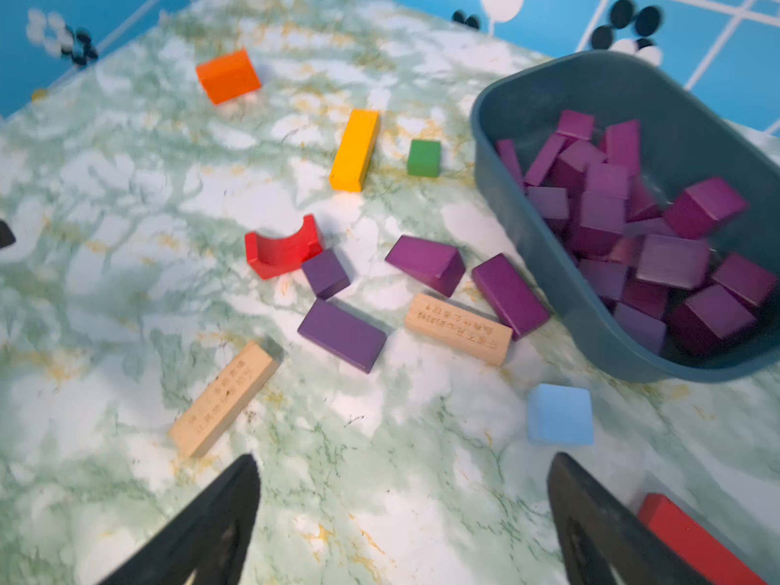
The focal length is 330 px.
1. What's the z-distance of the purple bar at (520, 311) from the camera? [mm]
238 millimeters
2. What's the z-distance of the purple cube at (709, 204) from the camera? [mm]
229 millimeters
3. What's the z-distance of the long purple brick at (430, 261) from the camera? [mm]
254 millimeters
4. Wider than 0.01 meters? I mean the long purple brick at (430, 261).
yep
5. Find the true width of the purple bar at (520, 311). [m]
0.03 meters
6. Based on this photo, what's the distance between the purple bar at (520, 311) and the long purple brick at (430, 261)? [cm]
7 centimeters
